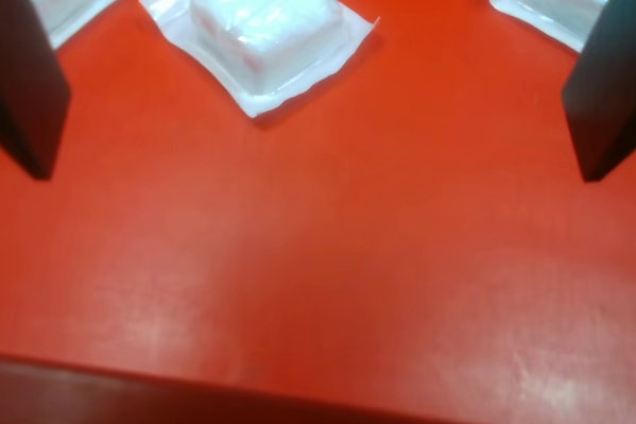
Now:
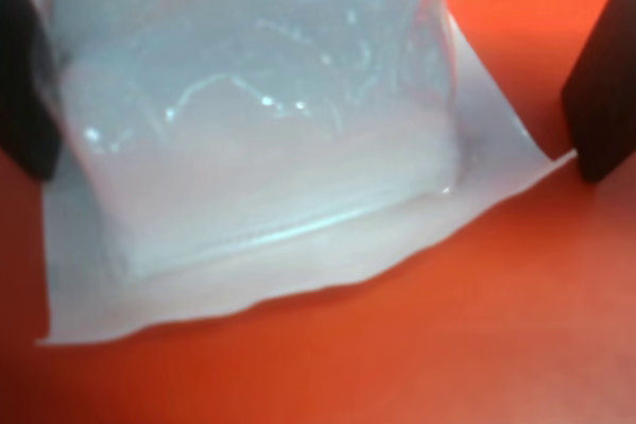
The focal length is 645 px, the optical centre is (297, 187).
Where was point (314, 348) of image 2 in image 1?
[309, 111]
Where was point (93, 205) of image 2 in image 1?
[224, 86]
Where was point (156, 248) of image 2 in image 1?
[251, 93]
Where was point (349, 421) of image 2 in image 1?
[325, 126]
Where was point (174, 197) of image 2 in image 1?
[251, 76]
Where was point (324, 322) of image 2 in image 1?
[310, 104]
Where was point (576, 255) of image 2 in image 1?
[385, 67]
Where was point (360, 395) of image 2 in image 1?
[327, 120]
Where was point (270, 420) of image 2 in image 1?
[302, 132]
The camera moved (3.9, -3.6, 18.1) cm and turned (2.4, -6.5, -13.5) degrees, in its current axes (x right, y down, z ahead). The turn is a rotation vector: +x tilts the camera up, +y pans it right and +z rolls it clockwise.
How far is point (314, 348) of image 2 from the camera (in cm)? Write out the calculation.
Same point in image 1: (309, 111)
Lens distortion: small
Corrected for the turn = (309, 111) rotated by (-2.4, 6.5, 13.5) degrees = (396, 151)
Parallax in y = 151 - 348 = -197 px
Pixels from centre = 151 - 187 = -36 px
Depth = (focal length * move down - pixels from centre * move ahead) / parallax = (645 * (-3.6) - (-36) * 18.1) / (-197) = (-2322 - (-651.6)) / (-197) = -1670.4 / (-197) = 8.5 cm
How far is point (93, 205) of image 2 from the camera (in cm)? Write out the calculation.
Same point in image 1: (224, 86)
Lens distortion: small
Corrected for the turn = (224, 86) rotated by (-2.4, 6.5, 13.5) degrees = (319, 108)
Parallax in x = 319 - 93 = 226 px
Pixels from centre = 319 - 297 = 22 px
Depth = (focal length * move right - pixels from centre * move ahead) / parallax = (645 * 3.9 - 22 * 18.1) / 226 = (2515.5 - 398.2) / 226 = 2117.3 / 226 = 9.4 cm
